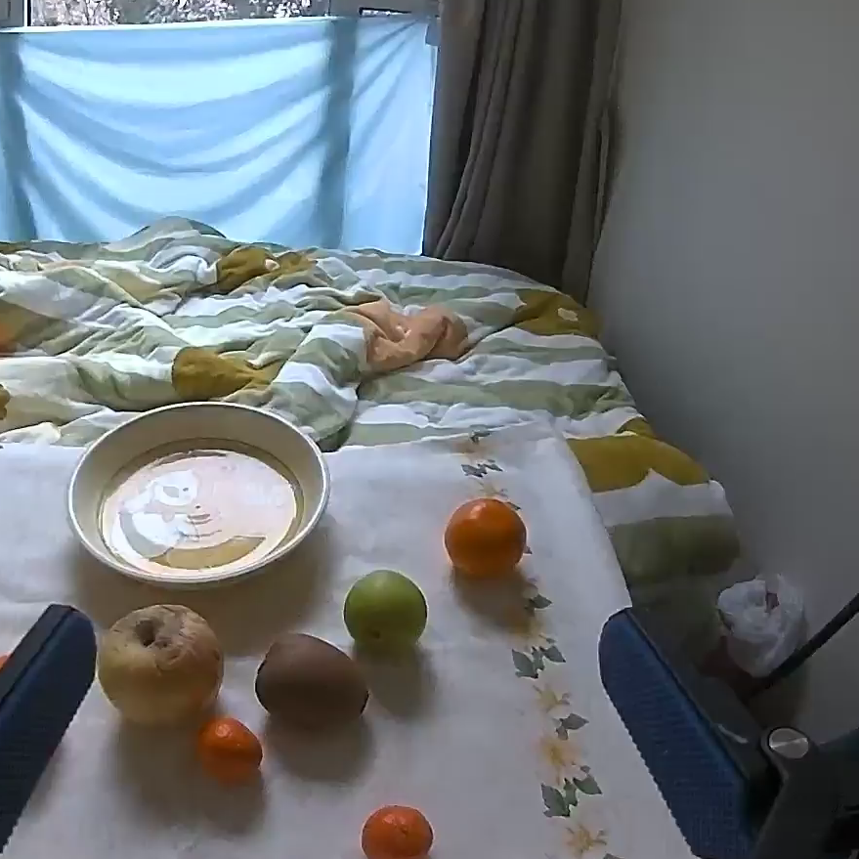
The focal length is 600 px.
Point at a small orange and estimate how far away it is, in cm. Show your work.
Pixel: (487, 536)
Edge pixels: (445, 547), (524, 528)
Size in the image = √((524 - 445)² + (547 - 528)²) = 81 px
Actual size ≈ 5.7 cm
Distance = focal length · actual size / size in the image = 600 · 5.7 / 81 = 42.2 cm
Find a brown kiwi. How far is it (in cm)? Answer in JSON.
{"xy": [307, 682], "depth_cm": 31.3}
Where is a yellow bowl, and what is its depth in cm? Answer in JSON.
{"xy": [188, 493], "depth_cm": 46.8}
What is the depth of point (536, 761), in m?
0.309
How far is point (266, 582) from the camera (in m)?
0.410
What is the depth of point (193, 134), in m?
1.435
